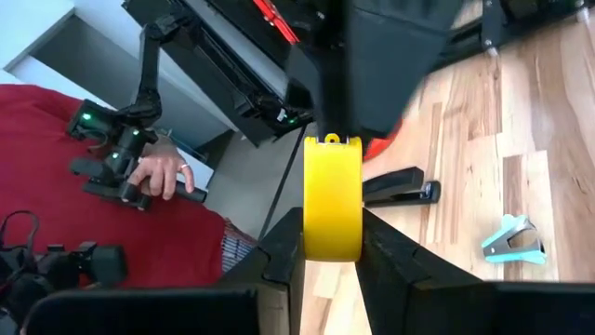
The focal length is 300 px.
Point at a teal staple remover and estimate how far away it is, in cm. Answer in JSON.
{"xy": [500, 252], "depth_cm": 30.9}
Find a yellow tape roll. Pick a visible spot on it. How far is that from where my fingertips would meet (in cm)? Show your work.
Where the fingertips would meet: pixel (331, 219), depth ≈ 10.9 cm
Yellow tape roll: pixel (333, 219), depth ≈ 9.3 cm
Ahead = object depth - fingertip depth = 9.3 - 10.9 = -1.6 cm
Right of the fingertips ≈ -0.1 cm
Down from the fingertips ≈ -0.3 cm
Straight-line distance = √(ahead² + right² + down²) = √((-1.6)² + (-0.1)² + (-0.3)²) = 1.6 cm
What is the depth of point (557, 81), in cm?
38.2
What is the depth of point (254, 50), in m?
3.00
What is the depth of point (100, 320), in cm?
3.7
